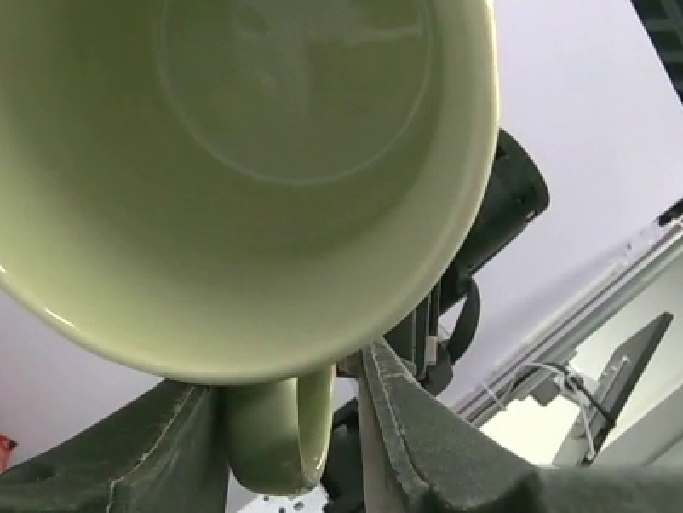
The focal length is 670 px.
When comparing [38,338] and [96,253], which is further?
[38,338]

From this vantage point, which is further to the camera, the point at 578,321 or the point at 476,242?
the point at 578,321

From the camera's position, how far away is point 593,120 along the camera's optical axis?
2.704ft

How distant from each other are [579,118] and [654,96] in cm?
10.6

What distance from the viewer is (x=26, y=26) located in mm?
115

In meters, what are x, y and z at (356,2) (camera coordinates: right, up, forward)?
(0.003, 0.058, 0.154)

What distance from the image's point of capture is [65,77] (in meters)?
0.126

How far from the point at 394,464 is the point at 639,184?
885 millimetres

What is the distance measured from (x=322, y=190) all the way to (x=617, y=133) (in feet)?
2.527

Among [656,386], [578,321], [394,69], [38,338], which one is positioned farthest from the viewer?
[656,386]

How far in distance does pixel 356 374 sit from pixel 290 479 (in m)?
0.022

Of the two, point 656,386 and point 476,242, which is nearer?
point 476,242

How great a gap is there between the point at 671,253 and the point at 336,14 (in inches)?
33.26

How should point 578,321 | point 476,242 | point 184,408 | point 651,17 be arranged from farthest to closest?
point 651,17, point 578,321, point 476,242, point 184,408

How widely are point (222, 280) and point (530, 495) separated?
0.325 feet

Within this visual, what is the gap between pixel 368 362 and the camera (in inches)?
4.68

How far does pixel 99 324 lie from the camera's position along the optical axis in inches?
4.09

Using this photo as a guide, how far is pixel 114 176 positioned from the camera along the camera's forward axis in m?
0.133

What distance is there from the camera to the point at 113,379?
2.630ft

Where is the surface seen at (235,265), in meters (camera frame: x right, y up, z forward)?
(-0.021, -0.002, 0.132)

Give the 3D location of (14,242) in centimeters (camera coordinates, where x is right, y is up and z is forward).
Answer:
(-5.1, 0.2, 10.3)

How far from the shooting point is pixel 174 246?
131 mm

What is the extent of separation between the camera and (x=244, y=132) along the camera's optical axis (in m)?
0.166
